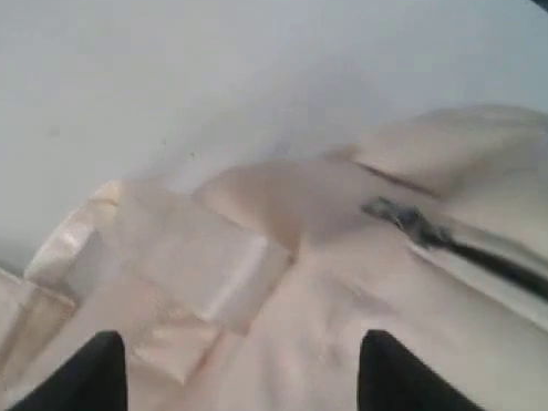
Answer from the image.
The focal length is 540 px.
(1) Is the target, the satin strap at 171,260, left or right of where the fingers are?
a: right
b: left
Solution: b
(2) After a 20 centimeters push forward along its pointing axis, is the end effector still shy of the satin strap at 171,260?
a: No
b: Yes
Solution: a
